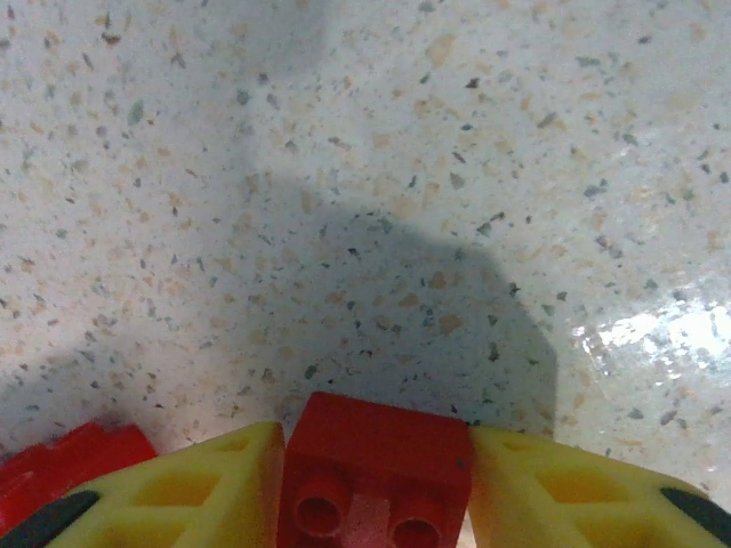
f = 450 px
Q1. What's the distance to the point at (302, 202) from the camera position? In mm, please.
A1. About 81 millimetres.

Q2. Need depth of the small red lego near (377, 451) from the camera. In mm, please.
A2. About 78 millimetres.

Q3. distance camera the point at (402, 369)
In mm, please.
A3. About 88 millimetres.

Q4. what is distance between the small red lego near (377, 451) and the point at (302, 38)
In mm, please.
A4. About 71 millimetres.

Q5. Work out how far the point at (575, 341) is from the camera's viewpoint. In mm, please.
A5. About 81 millimetres.

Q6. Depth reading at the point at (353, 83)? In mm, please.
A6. About 74 millimetres.

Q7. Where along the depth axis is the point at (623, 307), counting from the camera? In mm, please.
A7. About 78 millimetres.

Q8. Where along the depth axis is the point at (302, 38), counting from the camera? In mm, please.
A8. About 73 millimetres.

